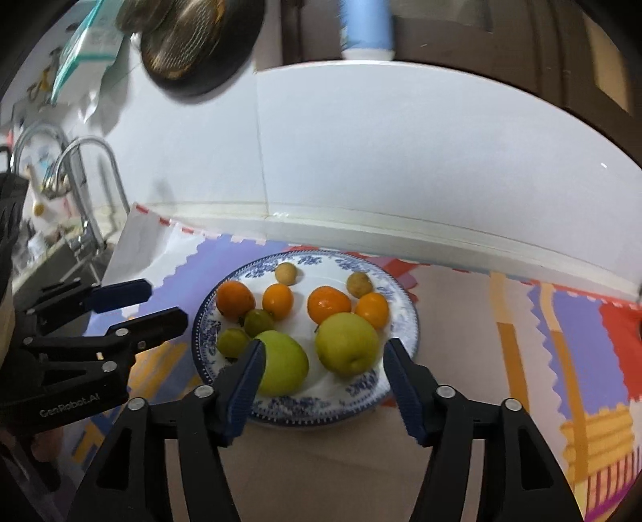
- How far from the camera would you say the spot at pixel (175, 278) is?
- About 305 millimeters from the camera.
- Give the depth of the spot at pixel (499, 121) relative to the camera.
- Somewhere near 174 millimeters.
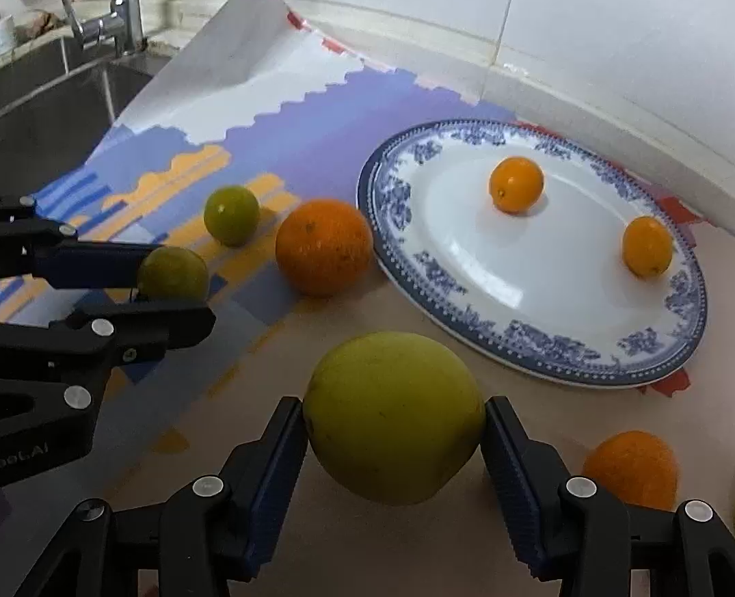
- How far from the camera would you say the spot at pixel (648, 264) is?
- About 199 millimeters from the camera.
- Give the depth of the spot at pixel (207, 233) relative to the camera.
- Somewhere near 208 millimeters.
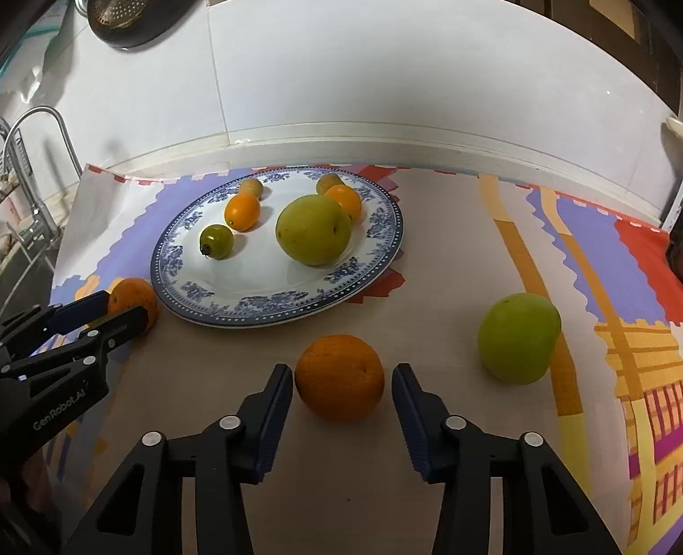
- How far from the camera would you say the spot at pixel (436, 437) is?
- About 68 millimeters from the camera.
- Give the depth of the spot at pixel (574, 225) relative to the camera.
- Somewhere near 239 millimeters.
